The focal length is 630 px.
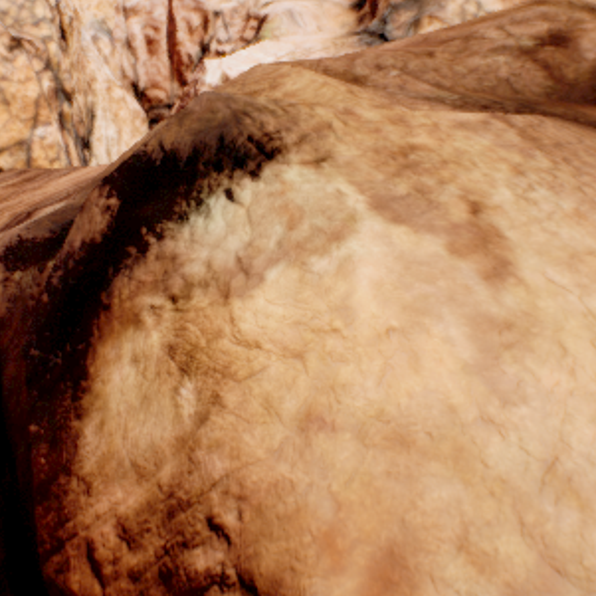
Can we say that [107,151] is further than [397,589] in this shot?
Yes

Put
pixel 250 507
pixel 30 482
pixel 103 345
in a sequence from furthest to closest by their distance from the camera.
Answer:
1. pixel 30 482
2. pixel 103 345
3. pixel 250 507

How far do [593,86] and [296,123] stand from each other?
318 cm

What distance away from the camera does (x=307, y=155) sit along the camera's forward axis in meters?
2.25

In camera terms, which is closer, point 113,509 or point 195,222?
point 113,509

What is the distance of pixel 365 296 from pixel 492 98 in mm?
3345

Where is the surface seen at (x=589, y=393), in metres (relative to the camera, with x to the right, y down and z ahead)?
(0.69, 0.21, 1.63)

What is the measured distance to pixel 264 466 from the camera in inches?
61.4

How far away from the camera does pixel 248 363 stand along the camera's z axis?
1746 mm

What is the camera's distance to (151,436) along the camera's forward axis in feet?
5.72

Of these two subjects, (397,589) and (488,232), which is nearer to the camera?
(397,589)

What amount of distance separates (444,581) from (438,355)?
499 millimetres

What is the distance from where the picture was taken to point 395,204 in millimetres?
2072

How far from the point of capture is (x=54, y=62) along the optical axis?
3074 centimetres

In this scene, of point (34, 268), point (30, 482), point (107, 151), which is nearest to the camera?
point (30, 482)

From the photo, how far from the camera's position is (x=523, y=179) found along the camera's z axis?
241 cm

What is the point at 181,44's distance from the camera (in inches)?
1643

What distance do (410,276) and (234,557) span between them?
2.80ft

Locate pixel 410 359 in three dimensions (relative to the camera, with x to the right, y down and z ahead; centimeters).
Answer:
(27, 14, 165)

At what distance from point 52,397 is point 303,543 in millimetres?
1114

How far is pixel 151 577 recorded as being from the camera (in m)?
1.58

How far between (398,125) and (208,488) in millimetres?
1740

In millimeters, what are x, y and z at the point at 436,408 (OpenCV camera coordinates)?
(320, 250, 1581)
